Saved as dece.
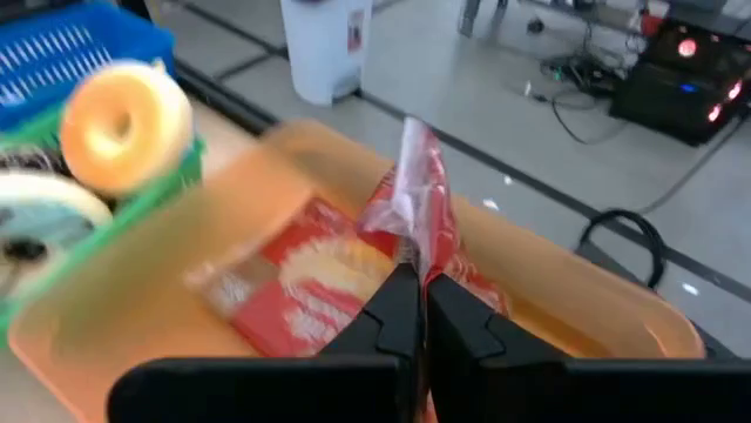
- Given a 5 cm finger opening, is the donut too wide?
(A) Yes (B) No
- A
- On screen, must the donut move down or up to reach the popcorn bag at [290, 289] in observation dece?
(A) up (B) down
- B
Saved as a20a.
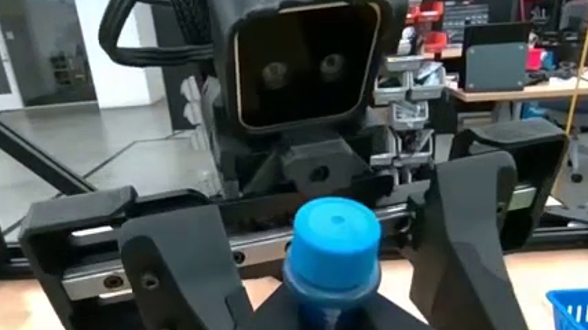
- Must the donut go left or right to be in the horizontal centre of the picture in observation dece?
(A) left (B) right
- B
